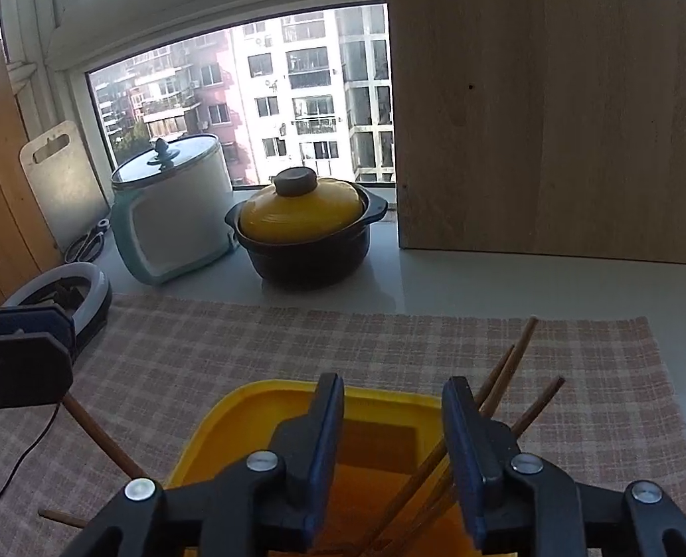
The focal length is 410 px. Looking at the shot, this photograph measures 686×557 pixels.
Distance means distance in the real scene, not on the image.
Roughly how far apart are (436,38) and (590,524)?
0.46 m

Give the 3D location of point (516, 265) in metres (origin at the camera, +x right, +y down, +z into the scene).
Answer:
(0.212, -0.016, 0.468)

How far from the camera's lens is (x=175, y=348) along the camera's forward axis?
429 mm

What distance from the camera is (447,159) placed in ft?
1.49

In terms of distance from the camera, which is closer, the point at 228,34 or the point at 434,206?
the point at 434,206

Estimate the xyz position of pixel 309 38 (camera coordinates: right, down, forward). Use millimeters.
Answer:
(-57, -350, 522)

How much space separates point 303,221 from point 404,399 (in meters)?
0.30

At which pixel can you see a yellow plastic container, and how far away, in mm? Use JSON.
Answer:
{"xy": [225, 421], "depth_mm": 186}

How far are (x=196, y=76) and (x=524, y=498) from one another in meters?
0.71

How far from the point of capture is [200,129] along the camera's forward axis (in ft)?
2.15

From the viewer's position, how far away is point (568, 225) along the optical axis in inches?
17.63

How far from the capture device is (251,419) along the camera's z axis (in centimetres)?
19.6

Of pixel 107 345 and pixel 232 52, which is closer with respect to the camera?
pixel 107 345

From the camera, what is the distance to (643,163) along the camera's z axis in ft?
1.24

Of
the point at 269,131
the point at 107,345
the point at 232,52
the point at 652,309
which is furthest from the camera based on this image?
the point at 269,131

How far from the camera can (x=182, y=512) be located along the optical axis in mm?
68

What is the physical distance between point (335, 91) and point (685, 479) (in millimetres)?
635

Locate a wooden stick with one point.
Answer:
[102, 438]

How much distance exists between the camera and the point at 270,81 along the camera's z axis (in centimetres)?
58.0
